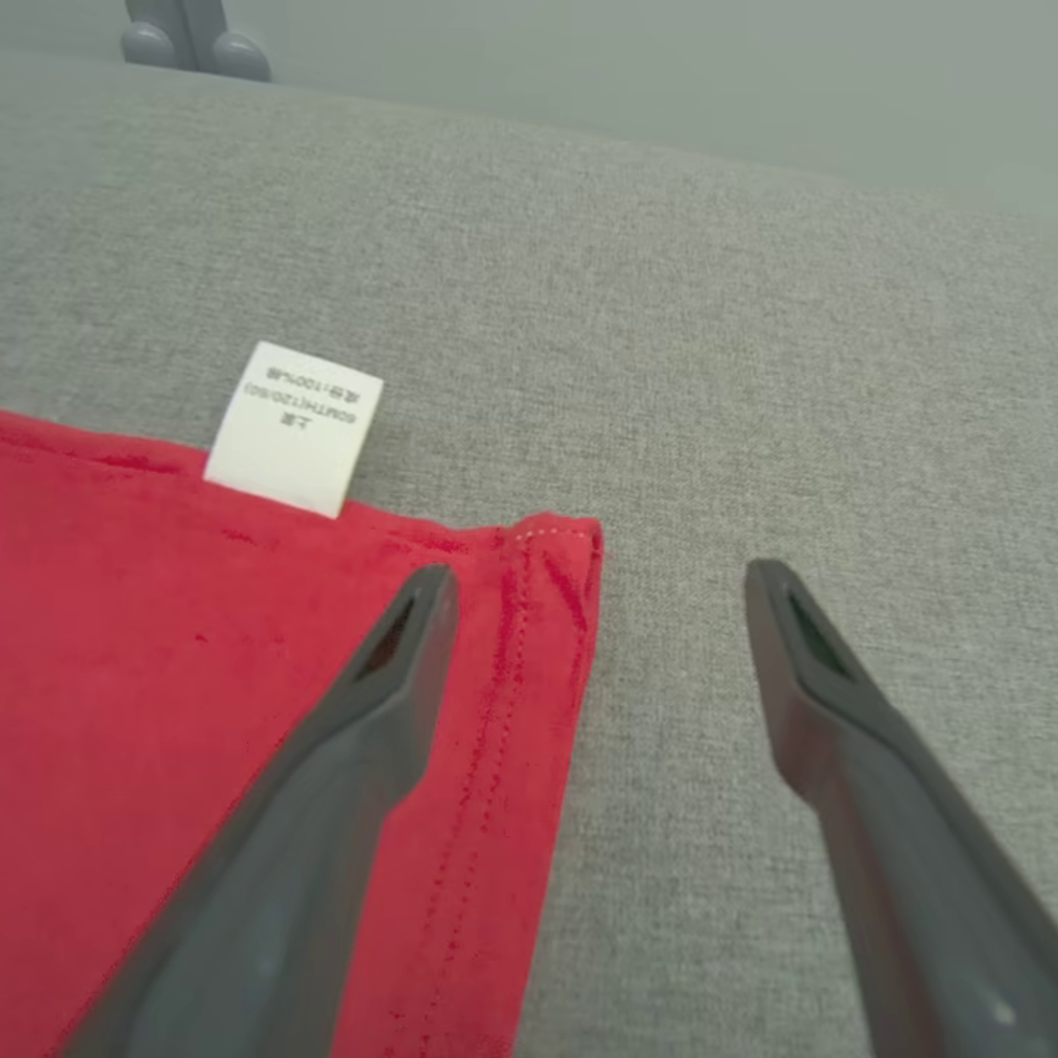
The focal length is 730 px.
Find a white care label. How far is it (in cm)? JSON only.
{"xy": [293, 428], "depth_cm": 14.3}
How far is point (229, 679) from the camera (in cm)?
13.2
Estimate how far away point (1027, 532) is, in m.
0.187
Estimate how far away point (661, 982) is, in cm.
12.1
